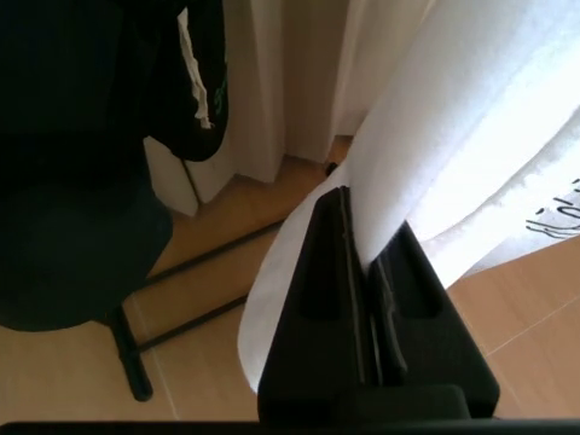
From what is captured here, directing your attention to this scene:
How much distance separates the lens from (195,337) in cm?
109.4

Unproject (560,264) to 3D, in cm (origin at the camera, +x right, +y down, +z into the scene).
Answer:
(87.9, 15.2, 119.6)

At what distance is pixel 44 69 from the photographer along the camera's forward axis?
0.753 ft

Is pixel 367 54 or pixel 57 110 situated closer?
pixel 57 110

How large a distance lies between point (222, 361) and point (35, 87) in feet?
3.13

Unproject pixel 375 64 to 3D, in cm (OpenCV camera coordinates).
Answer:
(22.5, -40.2, 101.1)

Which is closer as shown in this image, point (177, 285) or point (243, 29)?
point (243, 29)

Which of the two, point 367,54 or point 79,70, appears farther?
point 367,54

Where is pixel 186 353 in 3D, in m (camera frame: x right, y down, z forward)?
(-0.275, 0.365, 1.078)

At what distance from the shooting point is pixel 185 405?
1024mm

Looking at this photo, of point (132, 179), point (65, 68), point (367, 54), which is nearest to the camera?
point (65, 68)

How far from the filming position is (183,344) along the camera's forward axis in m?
1.09

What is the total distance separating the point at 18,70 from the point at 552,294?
54.31 inches

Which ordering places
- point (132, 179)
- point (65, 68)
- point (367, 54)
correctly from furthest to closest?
point (367, 54)
point (132, 179)
point (65, 68)

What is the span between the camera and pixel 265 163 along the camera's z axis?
1.14 m

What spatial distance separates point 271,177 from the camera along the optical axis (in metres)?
1.22

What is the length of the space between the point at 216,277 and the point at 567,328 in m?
1.06

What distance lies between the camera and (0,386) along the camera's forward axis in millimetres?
1066

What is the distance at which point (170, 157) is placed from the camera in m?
0.94

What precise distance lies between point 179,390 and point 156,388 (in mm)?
59

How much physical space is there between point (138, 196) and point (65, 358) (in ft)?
2.91

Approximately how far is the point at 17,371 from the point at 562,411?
1.48 m

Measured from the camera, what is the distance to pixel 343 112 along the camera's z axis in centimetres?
121.1
